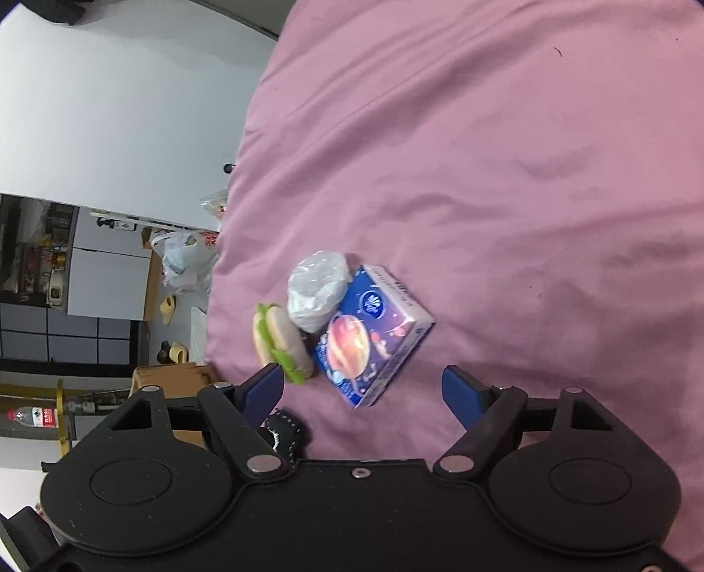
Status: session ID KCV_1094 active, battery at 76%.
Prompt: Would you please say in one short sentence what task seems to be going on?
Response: The gripper seems to be approaching a few small items on a cloth, perhaps to pick one up.

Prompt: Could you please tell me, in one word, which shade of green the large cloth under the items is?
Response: Pink

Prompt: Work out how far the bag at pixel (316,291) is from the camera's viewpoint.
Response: It's 181 mm away.

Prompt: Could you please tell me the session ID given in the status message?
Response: The session ID is KCV_1094.

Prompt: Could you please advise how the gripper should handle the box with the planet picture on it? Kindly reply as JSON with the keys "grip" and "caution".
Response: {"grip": "Close the jaws gently on two opposite sides of the box", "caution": "Avoid squeezing hard enough to crush it or knocking the items beside it"}

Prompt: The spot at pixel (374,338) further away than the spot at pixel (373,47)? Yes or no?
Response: No.

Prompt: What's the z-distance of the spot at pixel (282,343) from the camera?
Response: Its depth is about 188 mm.

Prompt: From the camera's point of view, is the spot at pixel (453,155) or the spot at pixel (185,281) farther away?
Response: The spot at pixel (185,281) is further.

